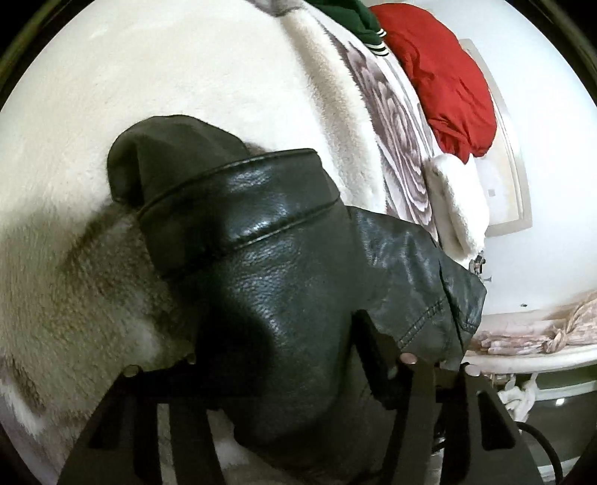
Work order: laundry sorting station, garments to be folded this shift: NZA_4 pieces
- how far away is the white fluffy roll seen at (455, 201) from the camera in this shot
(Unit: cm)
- 39.1 centimeters.
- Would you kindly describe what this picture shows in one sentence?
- A gripper's jaws are at a black leather-like item lying on a cream fleece blanket, with a red fabric item, a dark green striped-edge cloth and a pale wall behind.
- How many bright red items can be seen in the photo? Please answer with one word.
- One
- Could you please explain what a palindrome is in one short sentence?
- A palindrome is a word or phrase that reads the same forwards and backwards.
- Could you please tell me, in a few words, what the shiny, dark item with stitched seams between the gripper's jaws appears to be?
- A black leather-like item
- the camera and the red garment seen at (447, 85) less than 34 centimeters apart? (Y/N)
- N.
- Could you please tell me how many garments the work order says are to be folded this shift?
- The work order says NZA_4 pieces are to be folded this shift.
